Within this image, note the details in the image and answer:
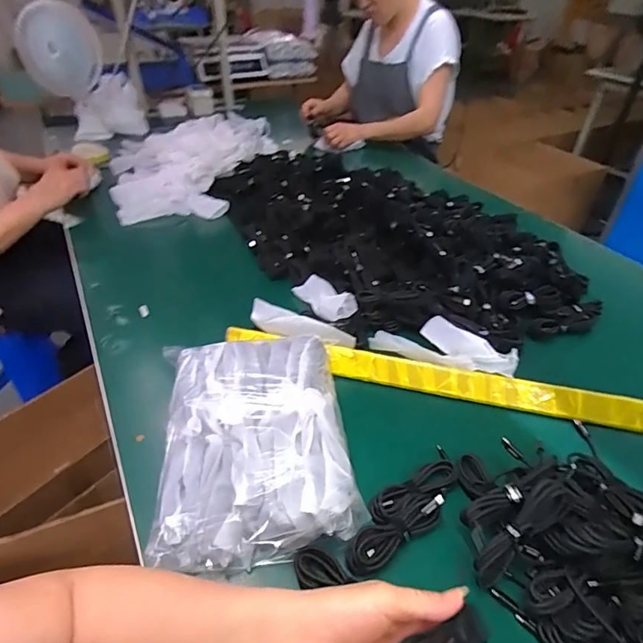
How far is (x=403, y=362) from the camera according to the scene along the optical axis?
0.591m

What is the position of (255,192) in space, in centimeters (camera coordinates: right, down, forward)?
(-15.6, -30.6, 107.0)

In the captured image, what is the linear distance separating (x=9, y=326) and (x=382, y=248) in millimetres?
866

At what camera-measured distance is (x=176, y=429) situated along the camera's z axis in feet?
1.538

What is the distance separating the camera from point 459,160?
2575 mm

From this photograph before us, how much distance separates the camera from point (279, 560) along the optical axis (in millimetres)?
402

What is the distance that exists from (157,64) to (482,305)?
180.4 centimetres

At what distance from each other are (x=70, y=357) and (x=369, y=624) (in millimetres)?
1304

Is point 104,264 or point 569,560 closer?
point 569,560

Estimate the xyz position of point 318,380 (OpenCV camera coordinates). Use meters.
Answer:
(-0.003, 0.073, 0.521)

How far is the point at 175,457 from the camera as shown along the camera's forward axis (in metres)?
0.452

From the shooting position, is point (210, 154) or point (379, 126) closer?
point (210, 154)

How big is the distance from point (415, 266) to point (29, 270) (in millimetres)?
812

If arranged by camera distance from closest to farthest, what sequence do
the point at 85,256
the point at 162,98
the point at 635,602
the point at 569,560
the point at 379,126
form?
1. the point at 635,602
2. the point at 569,560
3. the point at 85,256
4. the point at 379,126
5. the point at 162,98

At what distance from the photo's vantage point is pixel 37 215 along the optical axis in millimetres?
879

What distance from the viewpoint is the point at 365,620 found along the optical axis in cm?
26.3

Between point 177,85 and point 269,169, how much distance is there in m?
1.075

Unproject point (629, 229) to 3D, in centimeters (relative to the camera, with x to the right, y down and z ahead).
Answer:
(153.5, -45.0, 217.1)

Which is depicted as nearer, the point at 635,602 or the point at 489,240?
the point at 635,602

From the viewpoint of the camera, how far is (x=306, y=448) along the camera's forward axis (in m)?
0.416

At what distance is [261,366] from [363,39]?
1.428 meters

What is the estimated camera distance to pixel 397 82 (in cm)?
143.6

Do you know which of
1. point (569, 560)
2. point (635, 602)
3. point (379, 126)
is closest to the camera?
point (635, 602)
